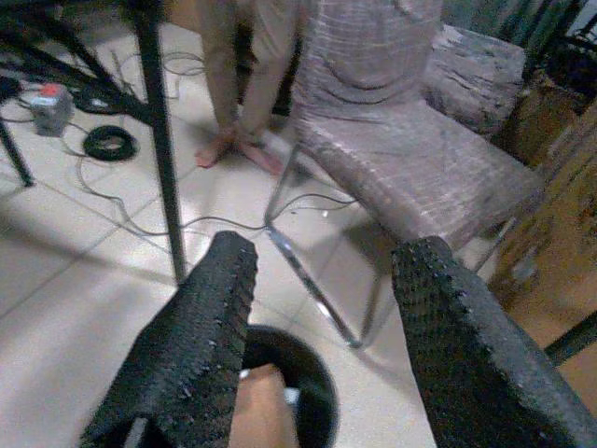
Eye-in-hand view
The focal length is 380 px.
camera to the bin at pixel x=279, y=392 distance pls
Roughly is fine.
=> Roughly 63 centimeters.
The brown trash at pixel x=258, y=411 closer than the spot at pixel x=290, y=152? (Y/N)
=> Y.
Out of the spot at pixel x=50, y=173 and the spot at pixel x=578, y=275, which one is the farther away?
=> The spot at pixel x=50, y=173.
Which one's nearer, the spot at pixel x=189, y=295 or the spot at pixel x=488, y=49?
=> The spot at pixel x=189, y=295.
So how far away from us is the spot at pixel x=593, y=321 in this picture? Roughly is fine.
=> Roughly 52 centimeters.
